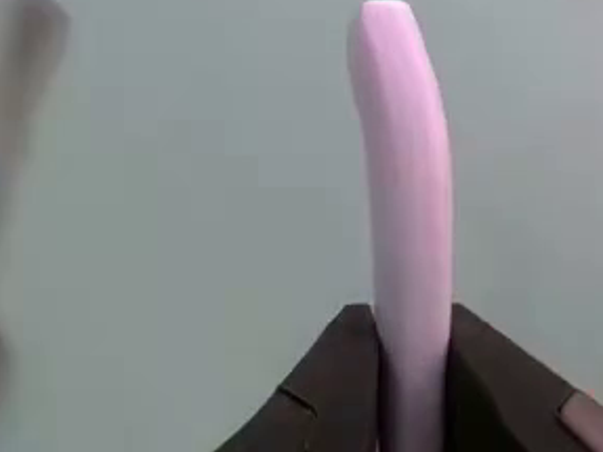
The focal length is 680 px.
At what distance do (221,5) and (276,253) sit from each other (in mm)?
96

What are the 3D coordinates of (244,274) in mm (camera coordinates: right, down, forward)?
(-18, 15, 222)

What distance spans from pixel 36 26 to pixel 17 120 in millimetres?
38

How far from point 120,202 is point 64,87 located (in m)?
0.051

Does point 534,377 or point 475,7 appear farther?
point 475,7

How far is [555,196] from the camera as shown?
0.211 meters

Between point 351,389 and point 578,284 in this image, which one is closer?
point 351,389

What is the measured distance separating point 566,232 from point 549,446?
0.514 feet

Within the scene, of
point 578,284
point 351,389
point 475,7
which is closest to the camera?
point 351,389

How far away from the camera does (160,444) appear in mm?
212

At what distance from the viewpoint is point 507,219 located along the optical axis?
8.33 inches

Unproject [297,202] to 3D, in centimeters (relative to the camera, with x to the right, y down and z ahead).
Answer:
(-0.1, -0.8, 22.5)

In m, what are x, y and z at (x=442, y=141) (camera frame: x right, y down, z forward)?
(0.018, -0.011, 0.085)

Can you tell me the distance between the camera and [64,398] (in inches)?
8.70

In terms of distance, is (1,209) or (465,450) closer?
(465,450)

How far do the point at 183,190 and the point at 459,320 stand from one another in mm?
151

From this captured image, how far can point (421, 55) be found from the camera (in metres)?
0.085

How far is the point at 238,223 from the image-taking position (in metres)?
0.227

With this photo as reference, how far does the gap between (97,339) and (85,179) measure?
55mm

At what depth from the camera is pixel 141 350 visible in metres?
0.221

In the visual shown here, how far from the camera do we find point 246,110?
0.238 metres

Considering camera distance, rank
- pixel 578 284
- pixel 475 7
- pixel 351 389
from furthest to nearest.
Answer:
pixel 475 7
pixel 578 284
pixel 351 389

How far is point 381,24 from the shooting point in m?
0.084
